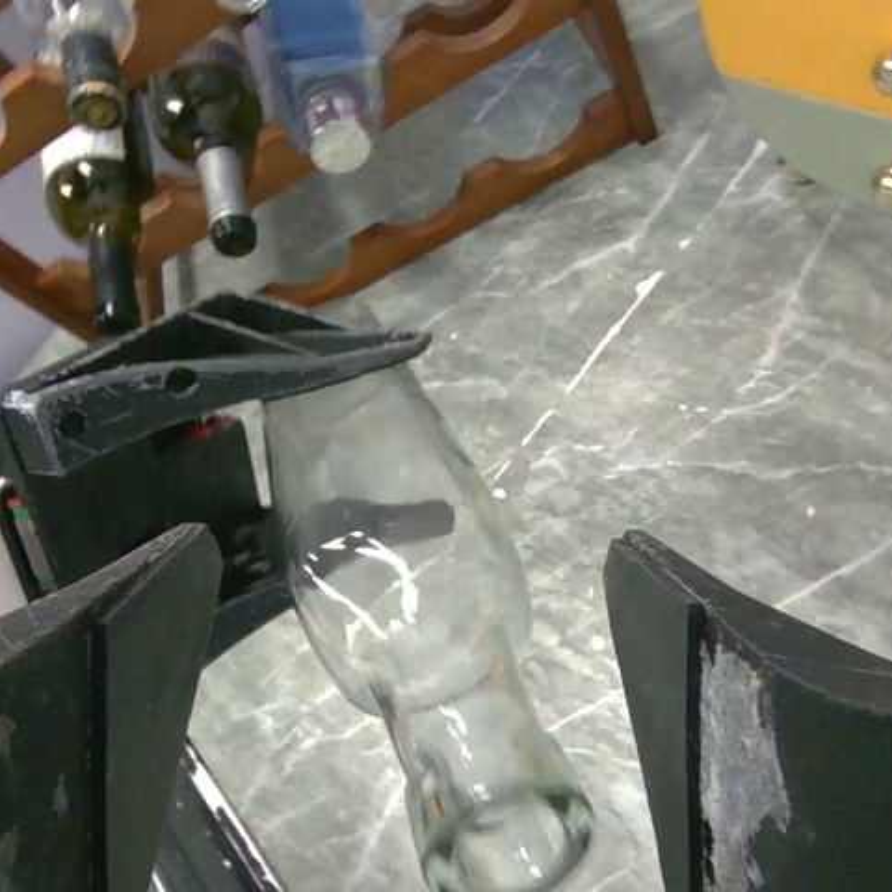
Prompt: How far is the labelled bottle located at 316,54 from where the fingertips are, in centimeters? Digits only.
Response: 37.4

